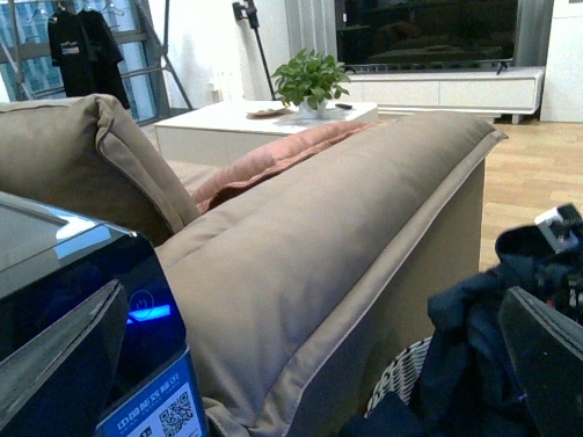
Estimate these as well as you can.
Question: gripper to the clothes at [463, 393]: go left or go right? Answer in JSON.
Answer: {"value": "right"}

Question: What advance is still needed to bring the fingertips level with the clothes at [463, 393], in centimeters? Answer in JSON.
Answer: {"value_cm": 22.6}

